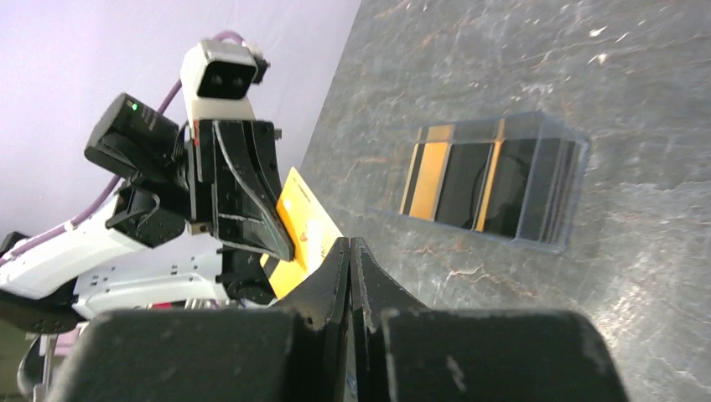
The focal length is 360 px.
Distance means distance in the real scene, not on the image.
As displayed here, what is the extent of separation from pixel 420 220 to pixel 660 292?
231 mm

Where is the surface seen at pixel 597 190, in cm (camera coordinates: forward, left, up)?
(26.2, -17.8, 0.9)

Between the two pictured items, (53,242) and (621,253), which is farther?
(53,242)

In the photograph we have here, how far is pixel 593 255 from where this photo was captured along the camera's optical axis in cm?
25.6

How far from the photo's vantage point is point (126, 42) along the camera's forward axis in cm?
62.2

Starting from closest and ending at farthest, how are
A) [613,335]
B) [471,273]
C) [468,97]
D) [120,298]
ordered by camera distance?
[613,335]
[471,273]
[468,97]
[120,298]

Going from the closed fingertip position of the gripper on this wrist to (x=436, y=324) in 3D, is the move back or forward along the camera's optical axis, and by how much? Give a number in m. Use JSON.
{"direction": "back", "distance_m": 0.116}

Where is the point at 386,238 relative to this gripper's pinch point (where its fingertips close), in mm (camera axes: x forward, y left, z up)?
(317, -43, -29)

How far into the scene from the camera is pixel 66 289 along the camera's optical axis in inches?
18.73

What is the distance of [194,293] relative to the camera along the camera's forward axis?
1.694 feet

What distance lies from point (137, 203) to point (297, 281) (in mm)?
219

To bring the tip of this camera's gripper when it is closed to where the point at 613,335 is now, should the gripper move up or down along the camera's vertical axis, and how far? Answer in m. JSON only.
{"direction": "down", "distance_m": 0.070}

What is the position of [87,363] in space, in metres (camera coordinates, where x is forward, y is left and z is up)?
(0.031, 0.023, -0.014)

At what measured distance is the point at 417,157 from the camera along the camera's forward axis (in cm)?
42.5

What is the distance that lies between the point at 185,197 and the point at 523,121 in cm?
33.6

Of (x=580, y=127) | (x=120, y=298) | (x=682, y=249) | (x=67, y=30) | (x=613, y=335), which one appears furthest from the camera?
(x=67, y=30)

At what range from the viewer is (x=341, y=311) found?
0.251 feet

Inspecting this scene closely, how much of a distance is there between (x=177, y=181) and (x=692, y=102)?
1.333 ft

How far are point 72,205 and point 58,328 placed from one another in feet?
0.989

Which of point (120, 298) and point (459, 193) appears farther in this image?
point (120, 298)

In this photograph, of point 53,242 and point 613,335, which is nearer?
point 613,335

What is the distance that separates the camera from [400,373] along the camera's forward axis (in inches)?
1.22

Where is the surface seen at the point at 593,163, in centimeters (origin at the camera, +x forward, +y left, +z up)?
(26.9, -17.9, 2.9)

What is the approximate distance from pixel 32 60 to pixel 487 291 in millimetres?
758

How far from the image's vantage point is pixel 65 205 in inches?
26.98

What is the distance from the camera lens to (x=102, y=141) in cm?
31.2

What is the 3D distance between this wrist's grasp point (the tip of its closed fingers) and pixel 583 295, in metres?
0.203
